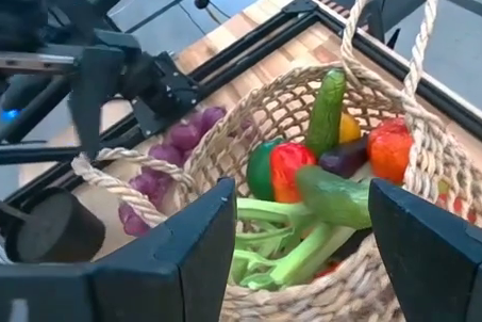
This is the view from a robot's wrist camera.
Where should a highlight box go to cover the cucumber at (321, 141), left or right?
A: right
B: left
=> A
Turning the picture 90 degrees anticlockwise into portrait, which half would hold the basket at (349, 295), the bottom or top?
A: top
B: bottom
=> A
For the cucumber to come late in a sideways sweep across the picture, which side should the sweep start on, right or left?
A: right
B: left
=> B
